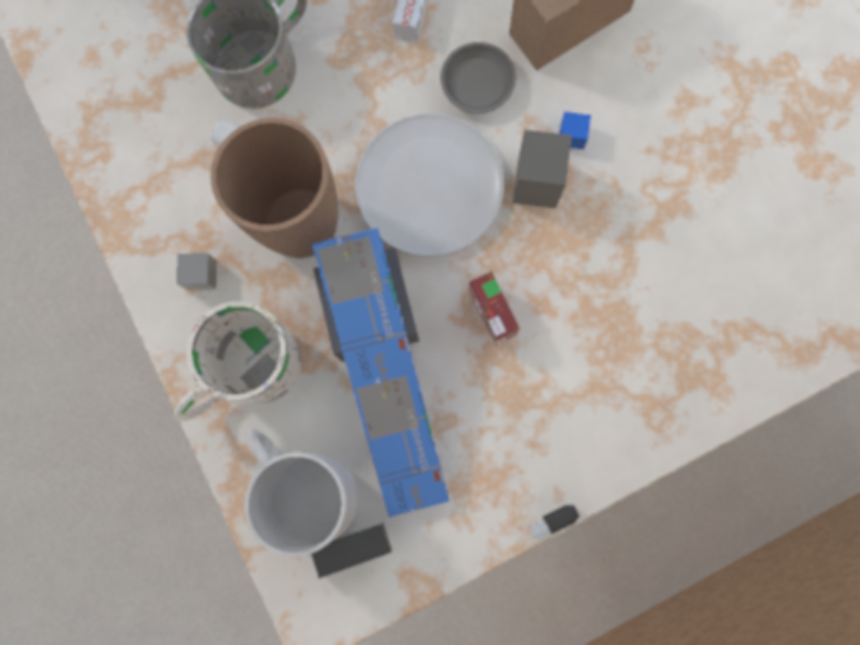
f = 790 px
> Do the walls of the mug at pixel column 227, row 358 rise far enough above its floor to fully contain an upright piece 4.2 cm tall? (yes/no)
yes
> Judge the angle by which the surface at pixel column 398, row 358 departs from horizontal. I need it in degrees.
approximately 21 degrees
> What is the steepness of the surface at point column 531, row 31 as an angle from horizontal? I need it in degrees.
approximately 90 degrees
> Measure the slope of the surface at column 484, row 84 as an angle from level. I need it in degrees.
approximately 0 degrees
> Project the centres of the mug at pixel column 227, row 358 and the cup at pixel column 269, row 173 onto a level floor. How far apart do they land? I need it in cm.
approximately 13.7 cm
